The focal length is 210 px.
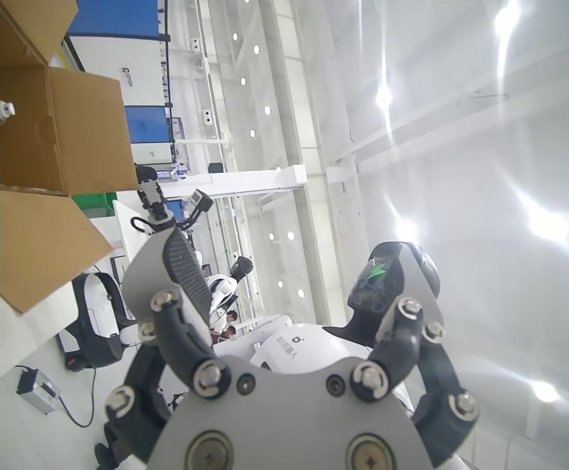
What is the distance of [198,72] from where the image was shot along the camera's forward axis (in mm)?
5833

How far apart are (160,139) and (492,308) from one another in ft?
21.45

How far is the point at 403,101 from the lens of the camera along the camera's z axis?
359.1 cm

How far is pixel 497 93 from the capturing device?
2.58 meters

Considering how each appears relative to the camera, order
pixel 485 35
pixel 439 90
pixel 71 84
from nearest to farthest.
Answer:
pixel 71 84 → pixel 485 35 → pixel 439 90

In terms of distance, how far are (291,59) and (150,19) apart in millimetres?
4096

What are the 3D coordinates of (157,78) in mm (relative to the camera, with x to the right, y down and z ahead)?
(-1723, -2028, 2620)

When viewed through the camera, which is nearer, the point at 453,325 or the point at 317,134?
the point at 453,325

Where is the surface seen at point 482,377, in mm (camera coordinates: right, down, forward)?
(3459, 2578, 3507)

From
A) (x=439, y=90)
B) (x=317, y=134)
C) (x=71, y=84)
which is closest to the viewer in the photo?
(x=71, y=84)

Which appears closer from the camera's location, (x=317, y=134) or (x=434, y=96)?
(x=434, y=96)

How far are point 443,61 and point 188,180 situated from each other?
5503 millimetres

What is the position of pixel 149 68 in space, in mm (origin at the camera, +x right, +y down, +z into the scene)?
(-1731, -2029, 2453)

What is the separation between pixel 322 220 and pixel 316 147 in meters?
1.90

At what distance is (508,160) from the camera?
8.865 ft

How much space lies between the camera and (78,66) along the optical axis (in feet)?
7.25

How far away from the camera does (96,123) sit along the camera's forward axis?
0.38m

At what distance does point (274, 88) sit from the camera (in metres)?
5.38

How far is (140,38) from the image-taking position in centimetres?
205.5

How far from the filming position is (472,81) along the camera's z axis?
2.74m

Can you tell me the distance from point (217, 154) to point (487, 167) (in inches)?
247.37

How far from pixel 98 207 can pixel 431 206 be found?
456.9 centimetres
